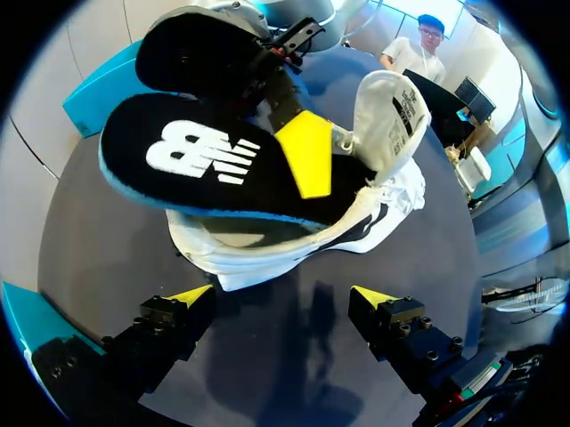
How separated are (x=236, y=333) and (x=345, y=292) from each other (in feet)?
0.403

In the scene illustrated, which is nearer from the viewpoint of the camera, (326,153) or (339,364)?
(326,153)

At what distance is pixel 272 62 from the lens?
0.084 meters

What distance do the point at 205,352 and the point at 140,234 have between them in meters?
0.160

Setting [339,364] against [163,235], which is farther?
[163,235]

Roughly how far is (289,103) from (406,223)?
0.774 feet

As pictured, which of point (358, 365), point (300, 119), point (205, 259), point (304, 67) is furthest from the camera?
point (304, 67)

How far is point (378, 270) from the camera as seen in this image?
0.199 m

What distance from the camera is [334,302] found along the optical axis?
18.2 cm

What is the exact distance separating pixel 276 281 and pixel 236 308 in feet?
0.165

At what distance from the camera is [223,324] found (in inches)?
6.40

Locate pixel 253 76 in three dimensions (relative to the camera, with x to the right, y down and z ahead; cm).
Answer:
(-1.9, -8.9, 9.3)

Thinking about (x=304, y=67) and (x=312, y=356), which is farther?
(x=304, y=67)

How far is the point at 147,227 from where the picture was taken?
191 millimetres

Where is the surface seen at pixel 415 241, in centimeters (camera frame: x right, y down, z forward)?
(18.7, 3.4, 21.8)

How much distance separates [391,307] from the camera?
0.068m

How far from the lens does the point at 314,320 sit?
0.173 metres

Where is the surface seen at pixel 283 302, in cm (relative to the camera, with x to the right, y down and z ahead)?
(0.0, 8.6, 17.8)

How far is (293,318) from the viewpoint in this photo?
17.2 centimetres

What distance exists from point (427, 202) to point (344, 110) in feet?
0.746

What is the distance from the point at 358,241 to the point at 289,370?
15.6 cm

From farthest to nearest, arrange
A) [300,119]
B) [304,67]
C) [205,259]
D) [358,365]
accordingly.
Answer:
1. [304,67]
2. [358,365]
3. [205,259]
4. [300,119]

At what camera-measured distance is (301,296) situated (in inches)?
7.15
